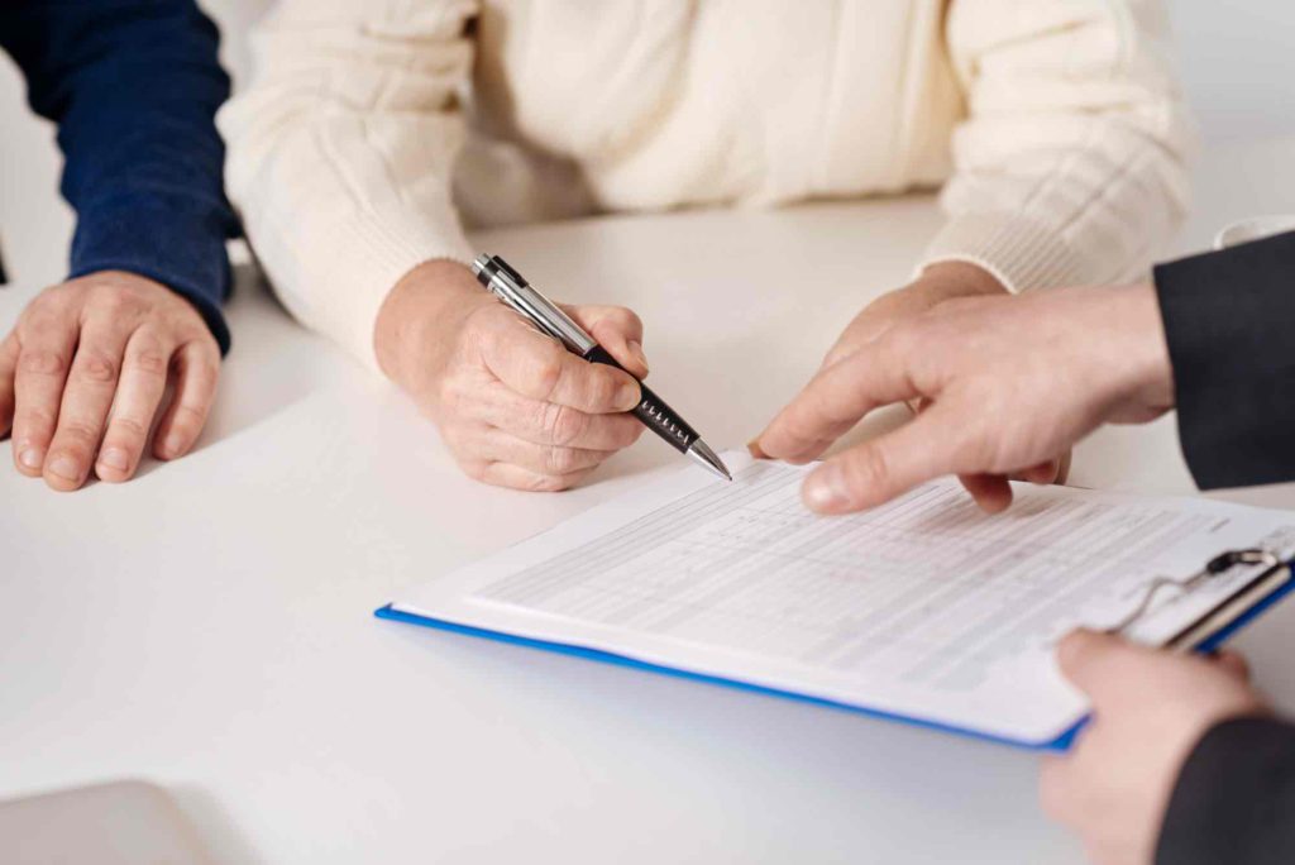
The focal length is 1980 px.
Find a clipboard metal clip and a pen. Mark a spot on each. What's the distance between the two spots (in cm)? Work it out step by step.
Clipboard metal clip: pixel (1196, 581), depth ≈ 70.5 cm
Pen: pixel (592, 354), depth ≈ 88.1 cm
Offset across the image ≈ 23.8 cm
Depth offset = 88.1 - 70.5 = 17.6 cm
Distance = √(offset across the image² + depth offset²) = √(23.8² + 17.6²) = 29.6 cm
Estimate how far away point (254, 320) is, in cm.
116.6
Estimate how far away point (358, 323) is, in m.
1.05
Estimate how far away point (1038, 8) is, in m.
1.15
